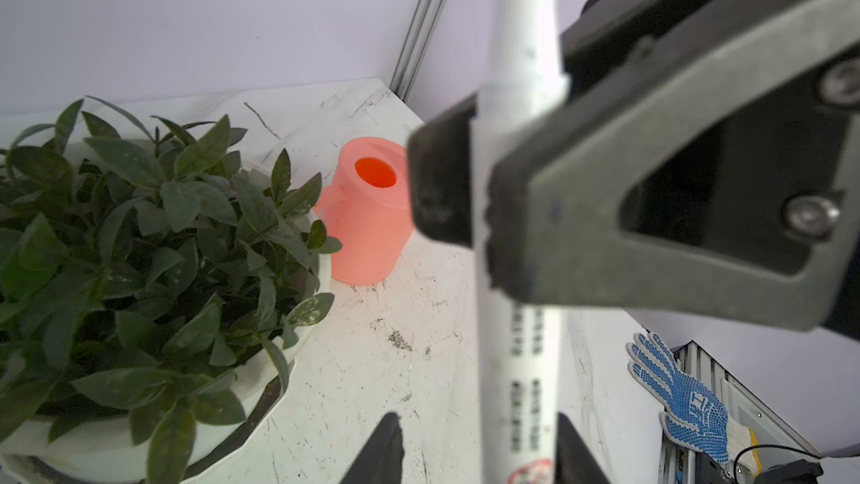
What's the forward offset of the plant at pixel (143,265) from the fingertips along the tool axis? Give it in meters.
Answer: 0.070 meters.
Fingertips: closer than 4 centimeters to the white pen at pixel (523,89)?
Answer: No.
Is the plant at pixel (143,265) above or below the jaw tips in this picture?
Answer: Above.
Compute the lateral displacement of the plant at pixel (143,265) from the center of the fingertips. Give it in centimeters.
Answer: 13.8 centimeters left.
